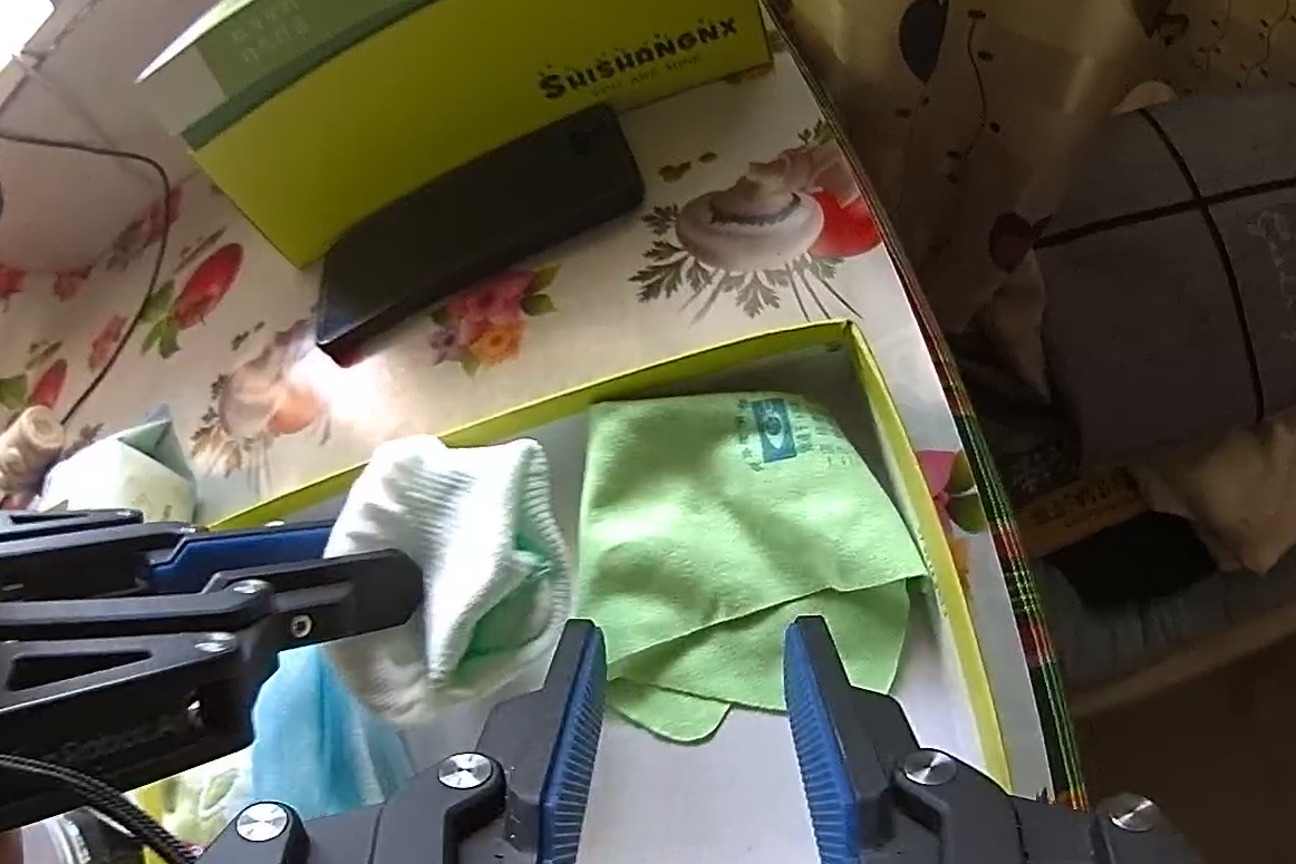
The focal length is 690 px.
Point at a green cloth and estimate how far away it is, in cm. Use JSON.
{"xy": [731, 515], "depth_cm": 18.2}
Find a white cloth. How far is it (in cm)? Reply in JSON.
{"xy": [470, 511], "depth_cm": 15.3}
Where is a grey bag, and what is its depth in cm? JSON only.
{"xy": [1220, 279], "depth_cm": 33.7}
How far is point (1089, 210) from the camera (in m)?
0.366
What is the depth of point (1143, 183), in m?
0.355
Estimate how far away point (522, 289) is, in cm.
26.3
